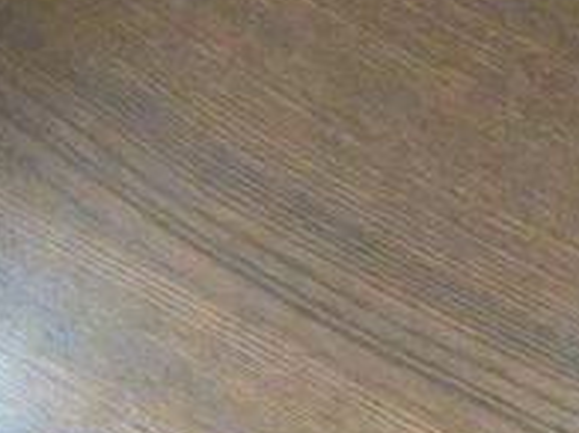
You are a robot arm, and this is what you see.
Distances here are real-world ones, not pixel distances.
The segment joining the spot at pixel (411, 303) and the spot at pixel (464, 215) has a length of 3.4 cm.
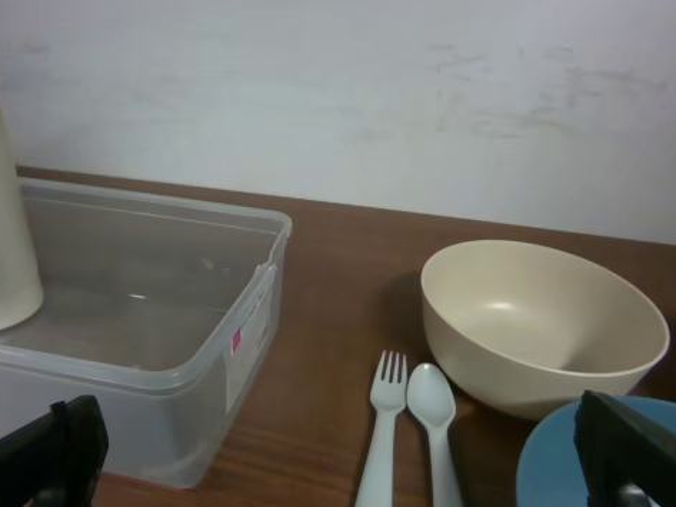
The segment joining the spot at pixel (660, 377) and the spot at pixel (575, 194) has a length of 27.3 cm.
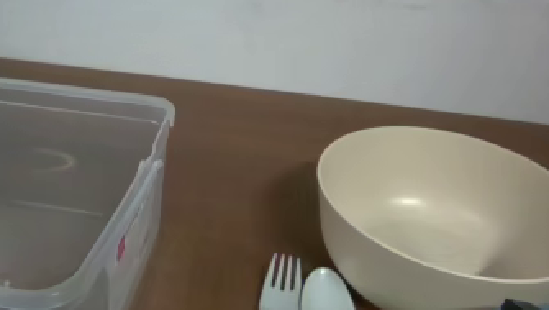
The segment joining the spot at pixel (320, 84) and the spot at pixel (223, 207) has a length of 25.4 cm.
